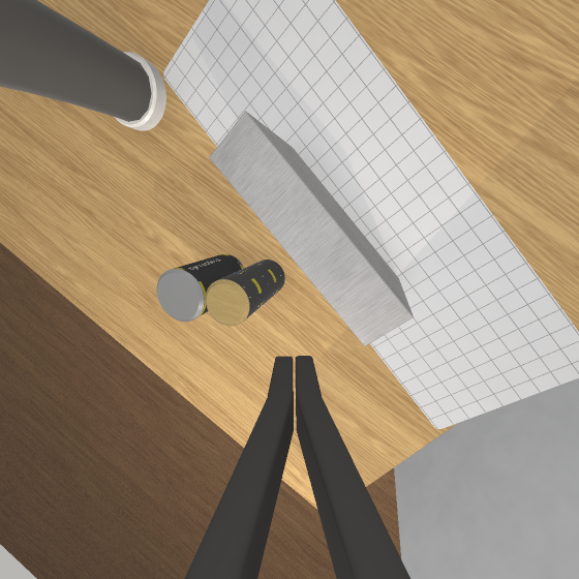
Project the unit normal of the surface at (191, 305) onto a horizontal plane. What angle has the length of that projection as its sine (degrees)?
0°
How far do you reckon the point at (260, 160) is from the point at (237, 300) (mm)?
135 mm
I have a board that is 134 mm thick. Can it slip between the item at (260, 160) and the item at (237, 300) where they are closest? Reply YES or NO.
NO
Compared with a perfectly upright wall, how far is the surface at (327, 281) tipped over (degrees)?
90°
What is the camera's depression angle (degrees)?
67°
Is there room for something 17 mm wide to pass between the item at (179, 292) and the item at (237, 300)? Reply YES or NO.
NO
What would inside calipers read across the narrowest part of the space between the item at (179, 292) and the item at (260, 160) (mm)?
114 mm
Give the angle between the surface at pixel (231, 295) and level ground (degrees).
0°
